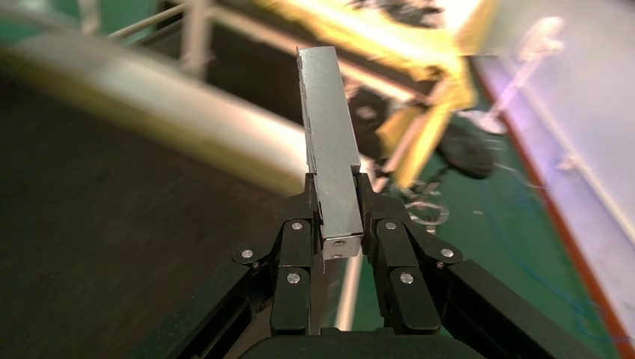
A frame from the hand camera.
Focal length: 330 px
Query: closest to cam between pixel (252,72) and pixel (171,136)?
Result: Pixel (171,136)
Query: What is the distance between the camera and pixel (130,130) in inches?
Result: 15.3 inches
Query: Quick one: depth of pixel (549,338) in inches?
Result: 2.9 inches
